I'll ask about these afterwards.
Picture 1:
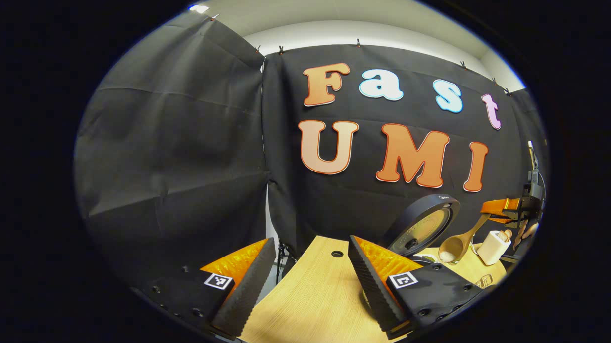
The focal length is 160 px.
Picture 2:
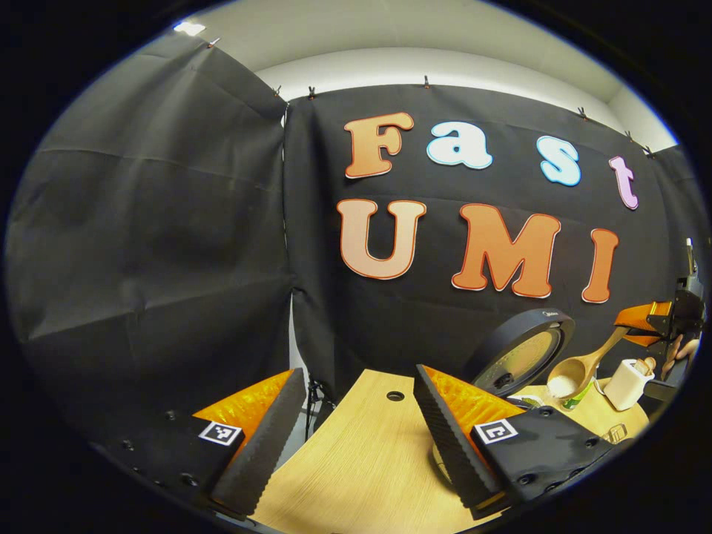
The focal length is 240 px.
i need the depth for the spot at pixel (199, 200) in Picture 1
50.5 cm
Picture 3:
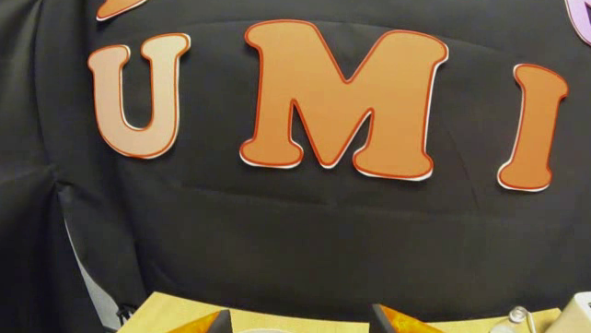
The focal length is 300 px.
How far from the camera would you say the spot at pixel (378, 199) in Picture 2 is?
83.9 cm
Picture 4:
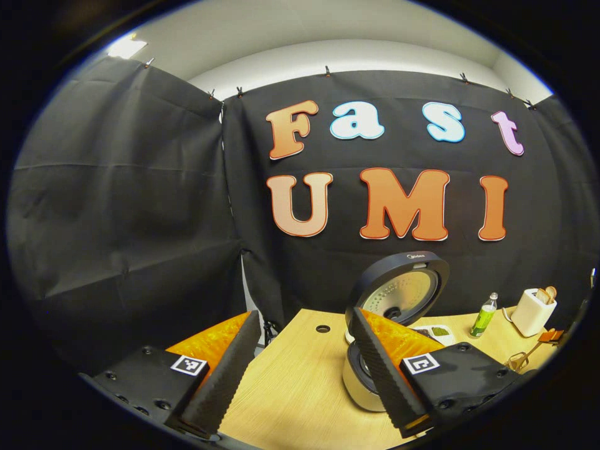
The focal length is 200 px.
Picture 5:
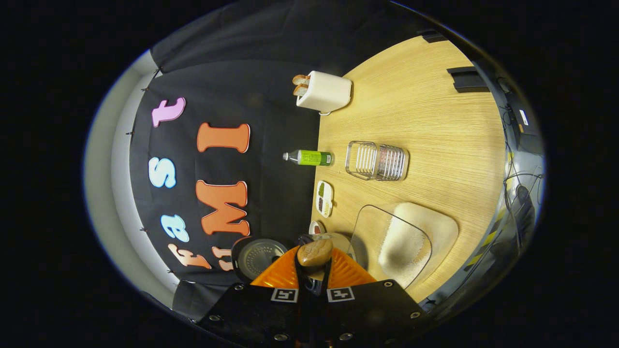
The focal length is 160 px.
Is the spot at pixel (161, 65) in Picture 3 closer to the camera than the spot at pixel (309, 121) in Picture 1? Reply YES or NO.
YES
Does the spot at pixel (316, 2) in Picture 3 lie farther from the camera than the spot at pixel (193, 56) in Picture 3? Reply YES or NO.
NO
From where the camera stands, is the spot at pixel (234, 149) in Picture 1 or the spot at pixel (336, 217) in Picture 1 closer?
the spot at pixel (234, 149) in Picture 1
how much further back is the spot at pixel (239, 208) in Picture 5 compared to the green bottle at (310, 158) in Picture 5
22.2 cm
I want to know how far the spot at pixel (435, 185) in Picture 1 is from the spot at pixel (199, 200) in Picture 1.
105.0 cm
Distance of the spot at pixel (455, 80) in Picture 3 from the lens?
45.1 cm
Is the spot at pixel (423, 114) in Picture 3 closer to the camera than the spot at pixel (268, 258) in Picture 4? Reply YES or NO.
YES
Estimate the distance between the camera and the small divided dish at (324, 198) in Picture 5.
67.5 cm
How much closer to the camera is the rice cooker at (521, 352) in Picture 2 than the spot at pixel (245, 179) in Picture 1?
46.0 cm
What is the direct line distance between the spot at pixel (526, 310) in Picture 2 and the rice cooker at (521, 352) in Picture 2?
42.9 cm
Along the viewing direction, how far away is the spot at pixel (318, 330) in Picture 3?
57.0 cm
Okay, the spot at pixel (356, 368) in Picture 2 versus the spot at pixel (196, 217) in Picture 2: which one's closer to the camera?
the spot at pixel (196, 217) in Picture 2
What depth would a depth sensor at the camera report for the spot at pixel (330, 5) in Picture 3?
46.9 cm
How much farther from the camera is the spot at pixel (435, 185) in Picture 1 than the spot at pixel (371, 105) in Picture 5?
21.3 cm
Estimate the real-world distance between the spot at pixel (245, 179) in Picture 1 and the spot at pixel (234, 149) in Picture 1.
18.7 cm
